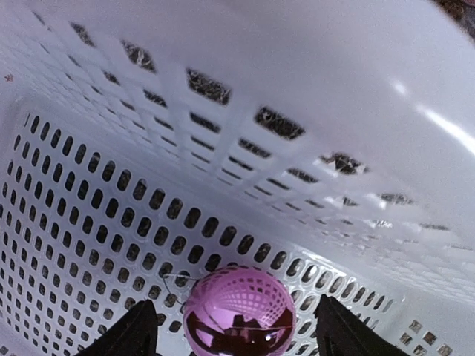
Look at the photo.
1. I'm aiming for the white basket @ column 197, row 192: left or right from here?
left
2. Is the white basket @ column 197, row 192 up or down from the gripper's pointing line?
up
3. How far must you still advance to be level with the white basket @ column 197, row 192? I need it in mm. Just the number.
41
